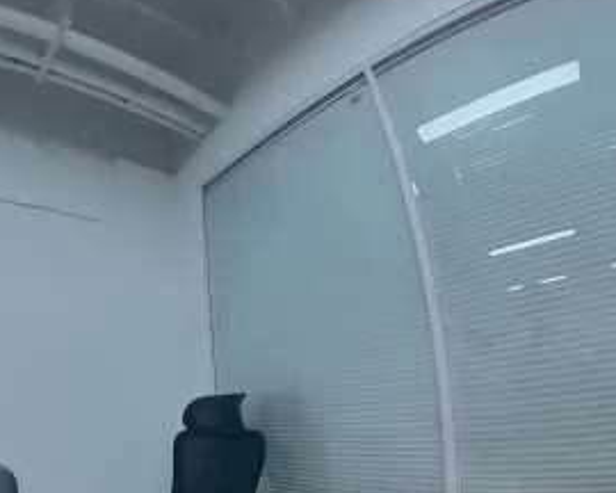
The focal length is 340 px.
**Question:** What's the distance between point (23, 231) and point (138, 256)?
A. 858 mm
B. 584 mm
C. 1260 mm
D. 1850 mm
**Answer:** B.

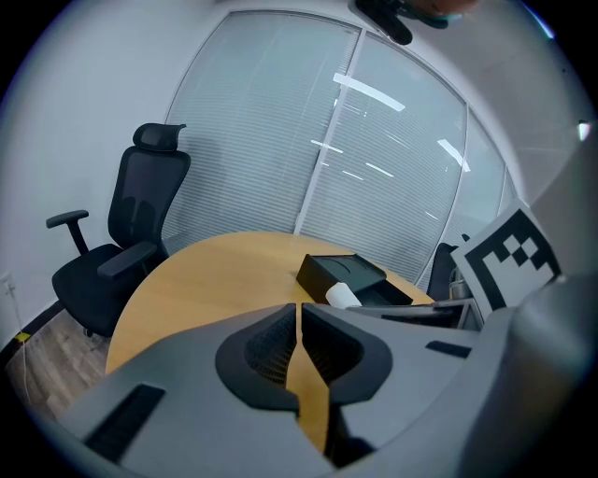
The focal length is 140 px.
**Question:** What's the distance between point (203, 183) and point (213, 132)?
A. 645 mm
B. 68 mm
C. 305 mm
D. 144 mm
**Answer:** C.

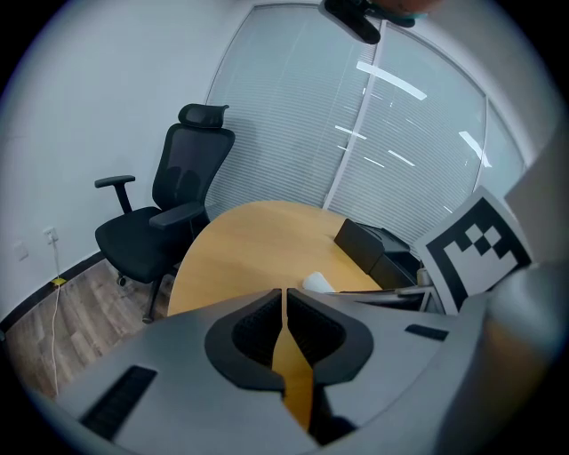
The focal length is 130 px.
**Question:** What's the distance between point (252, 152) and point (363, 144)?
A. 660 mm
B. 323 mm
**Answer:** A.

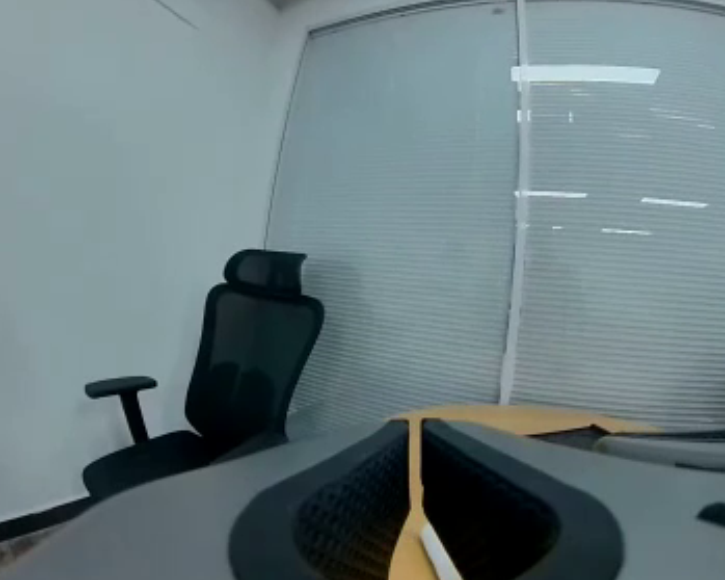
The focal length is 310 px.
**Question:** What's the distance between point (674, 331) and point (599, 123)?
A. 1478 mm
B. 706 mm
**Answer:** B.

